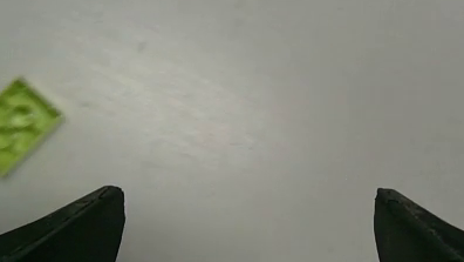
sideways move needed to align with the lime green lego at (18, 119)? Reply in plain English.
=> That's 13.2 cm to the left.
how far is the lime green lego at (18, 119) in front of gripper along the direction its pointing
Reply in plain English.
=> 9.0 cm more.
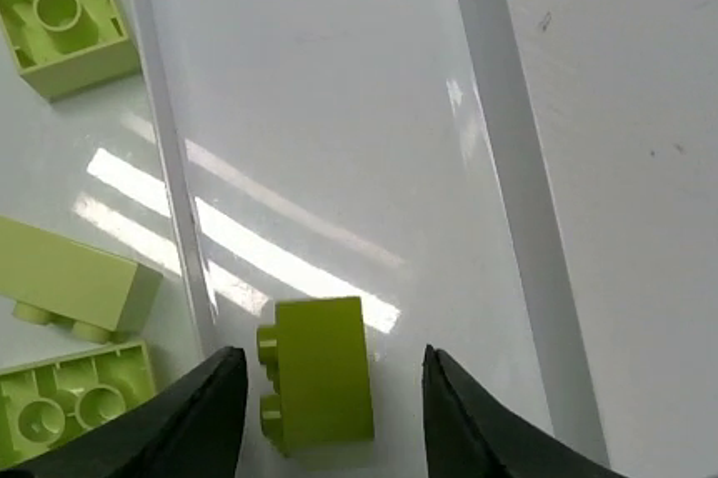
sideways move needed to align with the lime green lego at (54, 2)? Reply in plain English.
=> That's 8.1 cm to the left.
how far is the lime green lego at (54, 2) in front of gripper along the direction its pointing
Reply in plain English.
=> 9.7 cm more.
